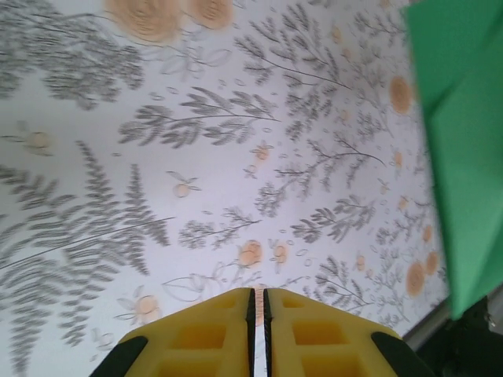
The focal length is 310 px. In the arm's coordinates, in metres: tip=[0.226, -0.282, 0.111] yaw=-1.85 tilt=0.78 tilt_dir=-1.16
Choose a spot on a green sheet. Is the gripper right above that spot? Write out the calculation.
Green sheet: at (457, 35)
Spot straight below the gripper: (154, 252)
Gap right in the picture ≈ 0.117 m
Gap up in the picture ≈ 0.111 m
Picture right, in the arm's axes = (cos(yaw), sin(yaw)) = (cos(-1.85), sin(-1.85)) = (-0.276, -0.961)
Picture up, in the arm's axes = (-sin(yaw), cos(yaw)) = (0.961, -0.276)
Move = gap right × picture right + gap up × picture up = 0.117 × (-0.276, -0.961) + 0.111 × (0.961, -0.276) = (0.074, -0.143) m
Target = tip + move = (0.226, -0.282) + (0.074, -0.143) = (0.300, -0.425) m
Distance to move = √(0.074² + (-0.143)²) = 0.161 m
Lined up (within 0.02 m)? 0.161 ≥ 0.02, so no
